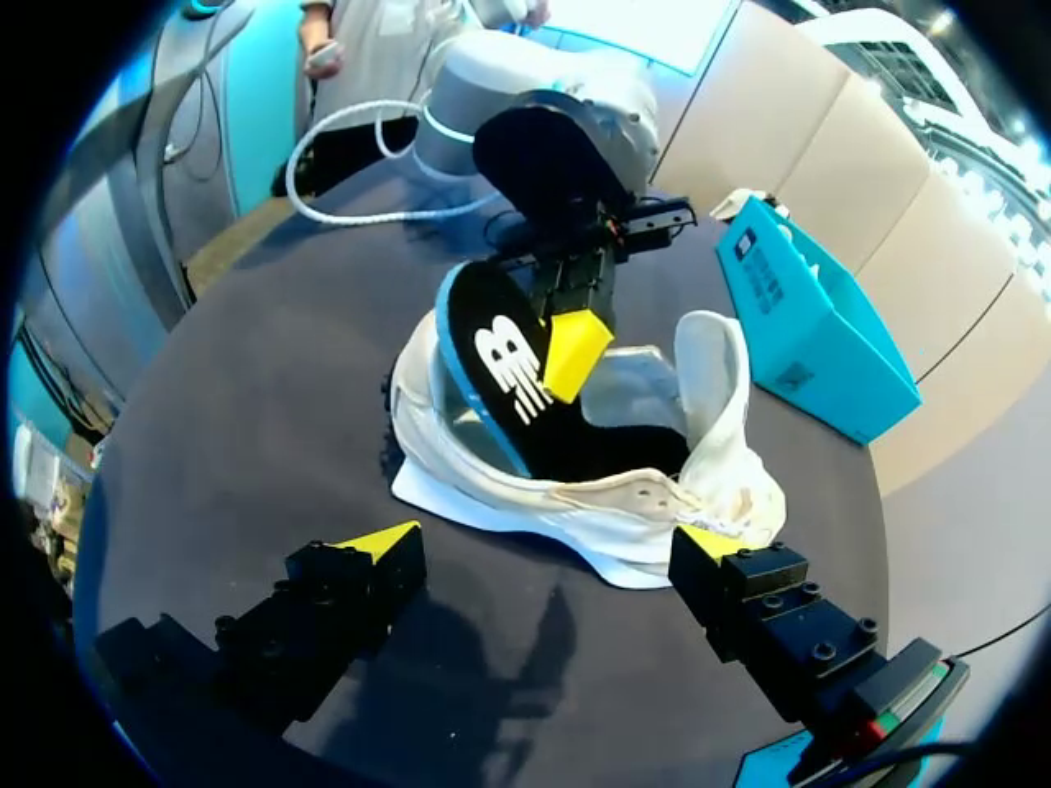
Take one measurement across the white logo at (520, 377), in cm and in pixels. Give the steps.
Physical span ~ 3.9 cm
Endpoints: (491, 330), (541, 409)
Apparent span = sqrt((541 - 491)**2 + (409 - 330)**2) = 93 px
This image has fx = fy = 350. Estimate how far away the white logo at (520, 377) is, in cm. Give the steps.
Distance = focal length * physical span / apparent span = 350 * 3.9 / 93 = 14.7 cm
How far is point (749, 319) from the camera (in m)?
0.41
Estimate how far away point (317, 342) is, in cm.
24.0
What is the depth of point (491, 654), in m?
0.17
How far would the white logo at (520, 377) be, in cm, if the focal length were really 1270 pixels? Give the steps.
Distance = focal length * physical span / apparent span = 1270 * 3.9 / 93 = 53.3 cm
